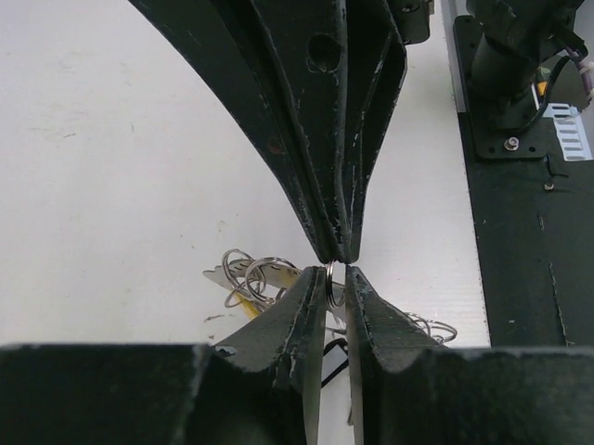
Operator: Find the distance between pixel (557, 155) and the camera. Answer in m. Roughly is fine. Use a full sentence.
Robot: From the lens, pixel (557, 155) is about 0.37 metres away.
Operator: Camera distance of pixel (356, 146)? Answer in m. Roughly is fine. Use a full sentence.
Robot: Seen from the camera, pixel (356, 146) lies at a depth of 0.13 metres.
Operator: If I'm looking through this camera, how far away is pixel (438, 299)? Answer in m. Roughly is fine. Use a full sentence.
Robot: The range from the camera to pixel (438, 299) is 0.33 metres.
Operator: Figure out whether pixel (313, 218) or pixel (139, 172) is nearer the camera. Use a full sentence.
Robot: Comparing how far pixel (139, 172) and pixel (313, 218) are from the camera, the nearer is pixel (313, 218).
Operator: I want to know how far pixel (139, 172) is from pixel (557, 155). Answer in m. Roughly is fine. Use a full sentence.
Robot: The Euclidean distance from pixel (139, 172) to pixel (557, 155) measures 0.42 metres.
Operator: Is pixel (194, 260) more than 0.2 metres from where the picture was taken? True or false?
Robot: True.
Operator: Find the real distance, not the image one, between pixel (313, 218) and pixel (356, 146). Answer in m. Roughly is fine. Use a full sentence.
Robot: The real-world distance between pixel (313, 218) and pixel (356, 146) is approximately 0.03 metres.
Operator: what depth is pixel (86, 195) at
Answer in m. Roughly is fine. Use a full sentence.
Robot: From the look of it, pixel (86, 195) is 0.41 metres from the camera.
